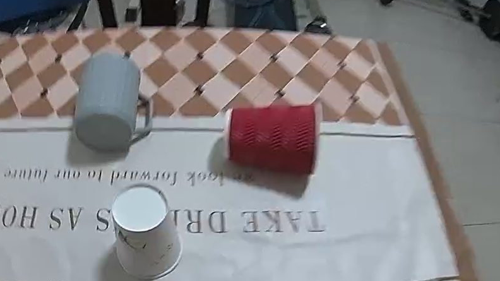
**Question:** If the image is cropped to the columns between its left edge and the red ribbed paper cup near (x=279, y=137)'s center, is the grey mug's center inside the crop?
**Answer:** yes

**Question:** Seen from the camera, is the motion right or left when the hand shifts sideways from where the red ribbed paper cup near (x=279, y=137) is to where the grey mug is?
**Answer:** left

